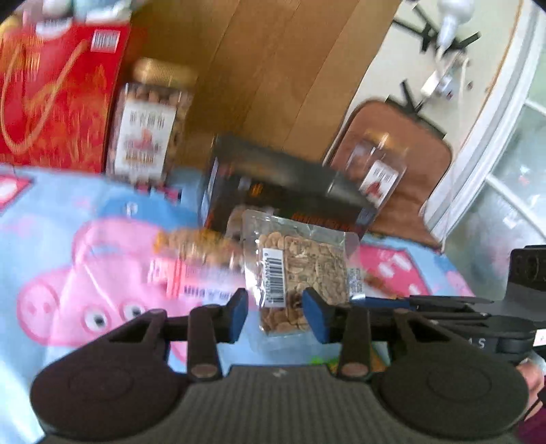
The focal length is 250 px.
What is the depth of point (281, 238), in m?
0.168
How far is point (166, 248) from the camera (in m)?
0.192
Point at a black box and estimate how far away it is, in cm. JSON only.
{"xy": [247, 175], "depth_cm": 22.2}
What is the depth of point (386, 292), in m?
0.300
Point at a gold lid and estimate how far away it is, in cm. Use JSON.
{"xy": [150, 71], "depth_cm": 21.2}
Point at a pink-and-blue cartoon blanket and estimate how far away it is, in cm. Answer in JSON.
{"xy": [76, 236], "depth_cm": 18.1}
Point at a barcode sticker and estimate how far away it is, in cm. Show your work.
Position in the image: (273, 265)
Edges: (273, 248), (274, 307)
Apparent size = √((274 - 273)² + (307 - 248)²) = 59 px
Physical size ≈ 3.8 cm
Distance from the camera = focal length × physical size / apparent size = 250 × 3.8 / 59 = 16.1 cm
